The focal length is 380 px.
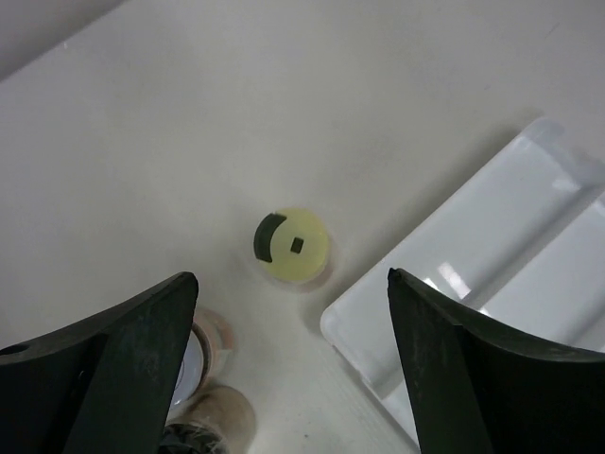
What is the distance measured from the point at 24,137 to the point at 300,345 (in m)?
0.343

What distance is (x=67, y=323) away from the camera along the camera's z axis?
13.35 inches

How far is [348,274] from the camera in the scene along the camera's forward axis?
13.09 inches

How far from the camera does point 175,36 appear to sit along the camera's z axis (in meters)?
0.383

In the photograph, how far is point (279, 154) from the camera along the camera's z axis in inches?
13.97

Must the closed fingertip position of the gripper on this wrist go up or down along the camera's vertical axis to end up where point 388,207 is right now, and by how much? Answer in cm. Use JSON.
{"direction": "up", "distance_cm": 3.9}

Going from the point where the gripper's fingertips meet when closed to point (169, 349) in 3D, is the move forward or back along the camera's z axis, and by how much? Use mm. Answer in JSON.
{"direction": "back", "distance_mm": 30}

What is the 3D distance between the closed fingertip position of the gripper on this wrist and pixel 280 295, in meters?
0.189

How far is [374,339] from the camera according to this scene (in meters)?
0.320

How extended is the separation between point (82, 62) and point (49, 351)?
0.410 metres

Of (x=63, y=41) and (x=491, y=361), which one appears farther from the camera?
(x=63, y=41)

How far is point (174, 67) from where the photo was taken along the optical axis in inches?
14.83

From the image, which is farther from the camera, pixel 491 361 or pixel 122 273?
pixel 122 273

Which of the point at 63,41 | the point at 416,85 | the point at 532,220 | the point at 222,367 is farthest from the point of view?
the point at 63,41

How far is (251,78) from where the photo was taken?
0.370 metres

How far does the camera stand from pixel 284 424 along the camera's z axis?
31.5 centimetres

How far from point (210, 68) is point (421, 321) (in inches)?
13.86

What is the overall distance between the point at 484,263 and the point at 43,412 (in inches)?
13.03

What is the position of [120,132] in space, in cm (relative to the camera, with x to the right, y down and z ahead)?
(-18.2, -9.6, 36.8)

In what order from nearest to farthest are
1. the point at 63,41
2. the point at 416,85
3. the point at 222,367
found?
the point at 222,367
the point at 416,85
the point at 63,41

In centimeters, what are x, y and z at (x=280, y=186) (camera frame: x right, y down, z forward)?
(-2.2, -4.0, 34.9)

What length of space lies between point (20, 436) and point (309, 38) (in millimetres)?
390

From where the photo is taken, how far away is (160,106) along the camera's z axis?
1.214 ft

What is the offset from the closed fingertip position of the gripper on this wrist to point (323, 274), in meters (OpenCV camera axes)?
(0.022, 0.021, 0.185)

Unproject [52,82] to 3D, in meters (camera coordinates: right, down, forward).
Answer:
(-0.260, -0.152, 0.382)

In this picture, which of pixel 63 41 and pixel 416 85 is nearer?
pixel 416 85

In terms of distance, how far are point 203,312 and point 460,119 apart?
0.297 meters
